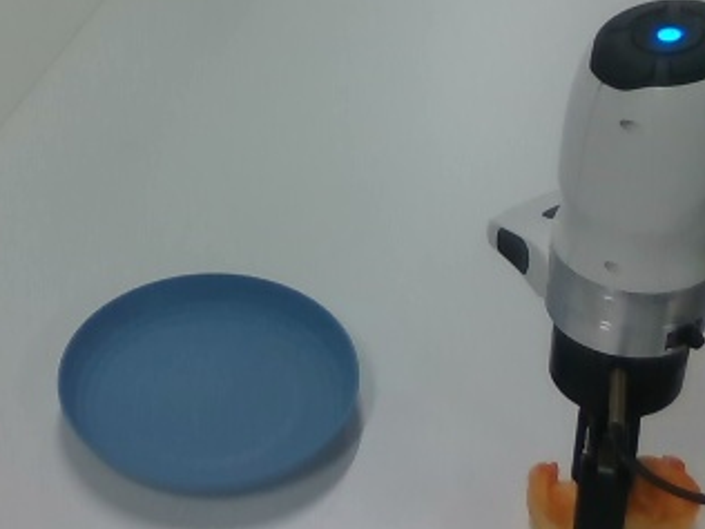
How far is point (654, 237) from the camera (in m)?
0.68
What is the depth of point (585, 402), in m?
0.77
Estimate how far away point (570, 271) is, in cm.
72.0
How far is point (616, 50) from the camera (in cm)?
65.5
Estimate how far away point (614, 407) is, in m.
0.76
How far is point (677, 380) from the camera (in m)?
0.76
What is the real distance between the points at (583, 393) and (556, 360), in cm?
2.4
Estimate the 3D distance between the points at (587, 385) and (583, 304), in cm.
6.3
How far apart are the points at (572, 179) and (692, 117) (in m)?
0.07
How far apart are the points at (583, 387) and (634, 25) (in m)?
0.21
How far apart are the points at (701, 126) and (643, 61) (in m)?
0.04
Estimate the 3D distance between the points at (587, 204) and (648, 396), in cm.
13.8
